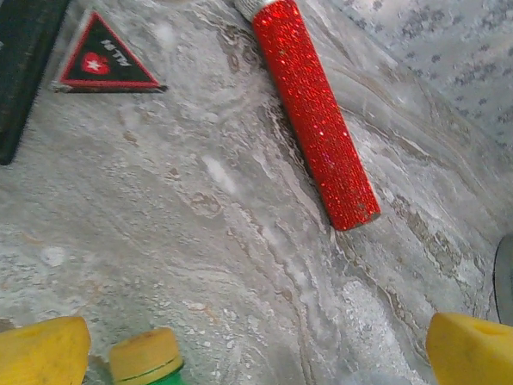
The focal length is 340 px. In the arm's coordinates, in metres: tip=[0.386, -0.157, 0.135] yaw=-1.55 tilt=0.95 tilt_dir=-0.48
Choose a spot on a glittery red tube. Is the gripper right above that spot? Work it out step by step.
Glittery red tube: pixel (316, 112)
Going straight down, the gripper lands at: (162, 331)
Error right in the picture ~ 0.105 m
Error up in the picture ~ 0.158 m
Picture right, in the arm's axes = (cos(yaw), sin(yaw)) = (cos(-1.55), sin(-1.55)) = (0.021, -1.000)
Picture up, in the arm's axes = (-sin(yaw), cos(yaw)) = (1.000, 0.021)
Move = error right * picture right + error up * picture up = 0.105 * (0.021, -1.000) + 0.158 * (1.000, 0.021) = (0.160, -0.102) m
Goal = tip + move = (0.386, -0.157) + (0.160, -0.102) = (0.546, -0.259) m
Distance to move = sqrt(0.160**2 + (-0.102)**2) = 0.190 m
Lined up (within 0.02 m)? 0.190 >= 0.02, so no
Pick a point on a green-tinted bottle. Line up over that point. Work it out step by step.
Green-tinted bottle: pixel (147, 375)
Going straight down, the gripper lands at: (162, 331)
Error right in the picture ~ -0.006 m
Error up in the picture ~ -0.017 m
Picture right, in the arm's axes = (cos(yaw), sin(yaw)) = (cos(-1.55), sin(-1.55)) = (0.021, -1.000)
Picture up, in the arm's axes = (-sin(yaw), cos(yaw)) = (1.000, 0.021)
Move = error right * picture right + error up * picture up = -0.006 * (0.021, -1.000) + (-0.017) * (1.000, 0.021) = (-0.017, 0.006) m
Goal = tip + move = (0.386, -0.157) + (-0.017, 0.006) = (0.369, -0.151) m
Distance to move = sqrt((-0.017)**2 + 0.006**2) = 0.018 m
Lined up to begin with (within 0.02 m)? 0.018 < 0.02, so yes
